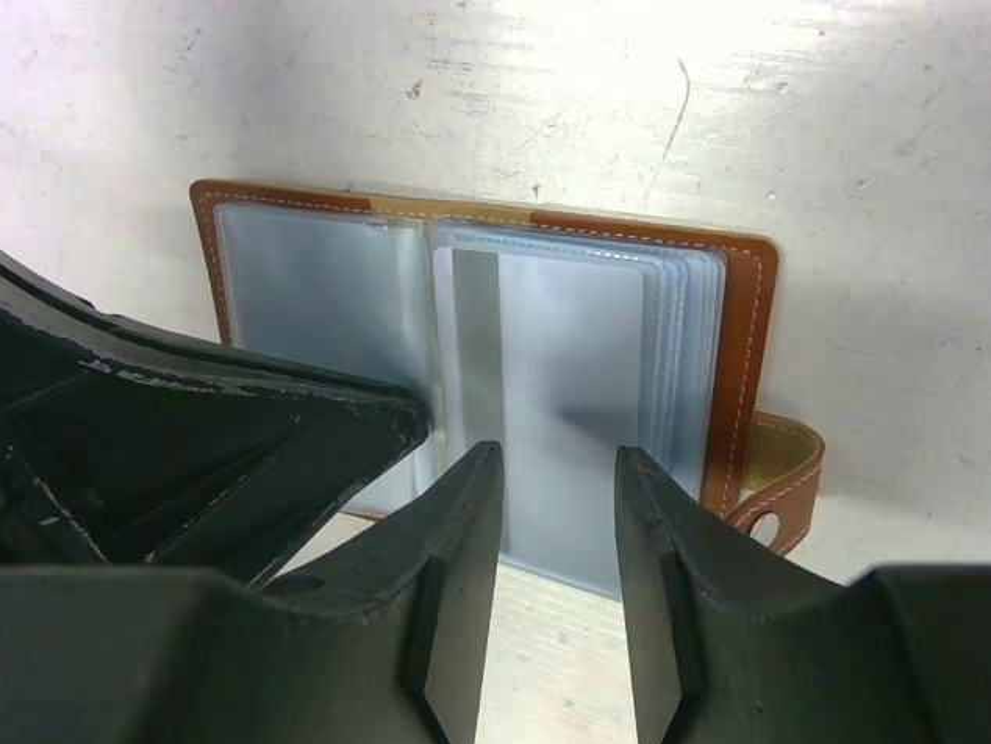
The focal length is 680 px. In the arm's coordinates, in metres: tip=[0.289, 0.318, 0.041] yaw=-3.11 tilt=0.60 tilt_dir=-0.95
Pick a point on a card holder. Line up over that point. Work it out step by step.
Card holder: pixel (568, 327)
Spot straight below the gripper: (585, 420)
Gap right in the picture ≈ -0.005 m
Gap up in the picture ≈ 0.023 m
Picture right, in the arm's axes = (cos(yaw), sin(yaw)) = (cos(-3.11), sin(-3.11)) = (-1.000, -0.032)
Picture up, in the arm's axes = (-sin(yaw), cos(yaw)) = (0.032, -1.000)
Move = gap right × picture right + gap up × picture up = -0.005 × (-1.000, -0.032) + 0.023 × (0.032, -1.000) = (0.006, -0.023) m
Goal = tip + move = (0.289, 0.318) + (0.006, -0.023) = (0.295, 0.295) m
Length of the move = √(0.006² + (-0.023)²) = 0.024 m
Lined up to begin with (within 0.02 m)? 0.024 ≥ 0.02, so no
